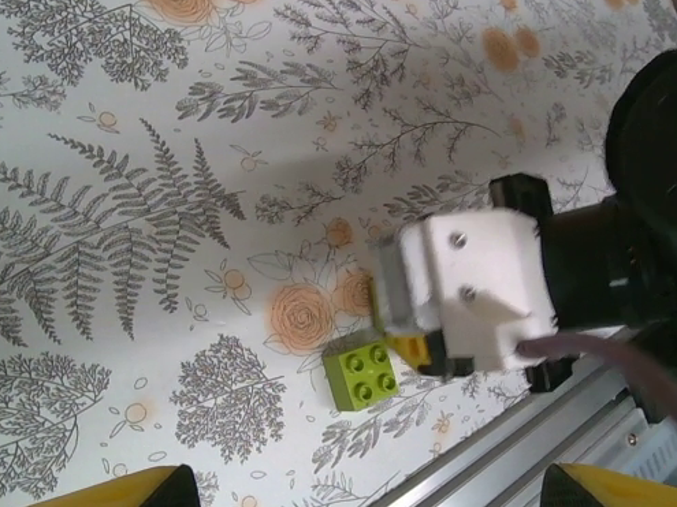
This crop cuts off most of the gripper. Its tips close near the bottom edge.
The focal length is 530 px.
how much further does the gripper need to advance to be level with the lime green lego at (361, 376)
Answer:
Looks like 0.174 m.
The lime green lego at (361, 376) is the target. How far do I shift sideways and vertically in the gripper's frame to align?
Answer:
You'd move 0.002 m left and 0.096 m down.
